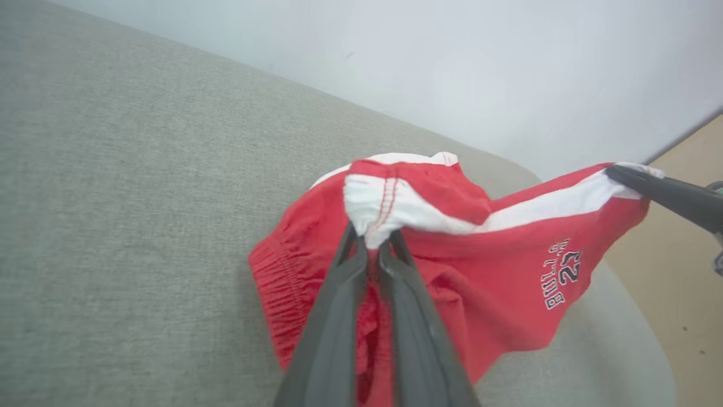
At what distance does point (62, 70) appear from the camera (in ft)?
0.579

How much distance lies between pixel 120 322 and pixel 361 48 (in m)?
0.531

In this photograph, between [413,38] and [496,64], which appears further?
[496,64]

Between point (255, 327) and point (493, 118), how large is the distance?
752 mm

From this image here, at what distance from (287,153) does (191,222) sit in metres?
0.101

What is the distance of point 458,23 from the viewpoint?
0.502m

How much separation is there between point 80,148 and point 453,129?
70.3 cm

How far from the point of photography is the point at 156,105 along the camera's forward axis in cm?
19.6

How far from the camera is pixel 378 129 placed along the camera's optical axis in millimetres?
357

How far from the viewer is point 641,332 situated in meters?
0.398

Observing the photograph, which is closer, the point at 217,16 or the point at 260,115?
the point at 260,115

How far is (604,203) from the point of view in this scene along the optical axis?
0.220m

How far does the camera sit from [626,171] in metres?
0.225

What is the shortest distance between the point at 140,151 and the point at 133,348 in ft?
0.389

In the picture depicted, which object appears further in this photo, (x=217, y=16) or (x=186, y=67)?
(x=217, y=16)

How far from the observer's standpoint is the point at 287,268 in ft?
0.485

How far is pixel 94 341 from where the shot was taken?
0.109 meters

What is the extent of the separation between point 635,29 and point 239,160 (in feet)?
2.950

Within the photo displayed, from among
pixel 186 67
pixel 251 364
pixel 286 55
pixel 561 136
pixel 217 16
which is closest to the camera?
pixel 251 364

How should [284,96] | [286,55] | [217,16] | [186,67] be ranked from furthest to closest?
[286,55] → [217,16] → [284,96] → [186,67]

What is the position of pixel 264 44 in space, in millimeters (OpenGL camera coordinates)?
(-166, 288, -453)

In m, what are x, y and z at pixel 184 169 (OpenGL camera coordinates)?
(-0.115, 0.030, -0.175)

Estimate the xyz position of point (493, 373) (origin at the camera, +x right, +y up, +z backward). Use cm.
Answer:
(10.2, -12.4, -21.0)
